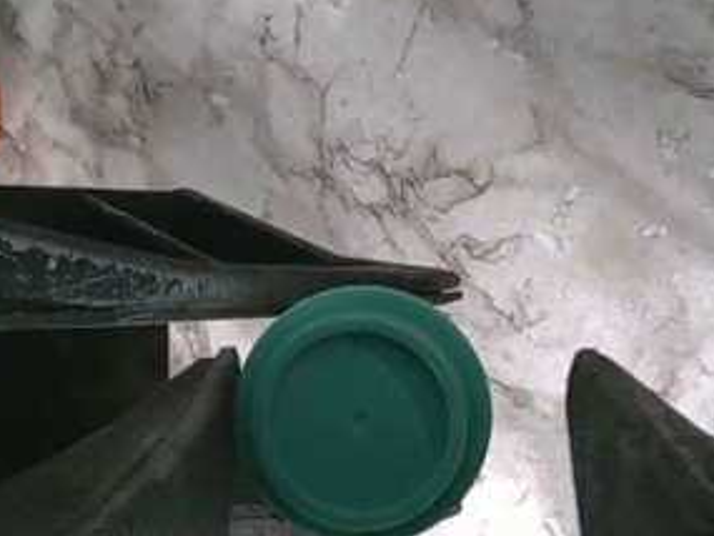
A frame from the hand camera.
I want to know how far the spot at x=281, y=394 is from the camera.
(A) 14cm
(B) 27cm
A
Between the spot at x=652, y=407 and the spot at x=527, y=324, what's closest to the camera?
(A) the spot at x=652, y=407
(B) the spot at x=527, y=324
A
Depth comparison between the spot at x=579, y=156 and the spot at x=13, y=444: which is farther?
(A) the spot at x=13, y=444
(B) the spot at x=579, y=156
B
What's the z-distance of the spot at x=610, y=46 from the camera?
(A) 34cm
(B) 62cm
A
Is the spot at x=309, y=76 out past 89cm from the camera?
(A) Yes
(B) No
B
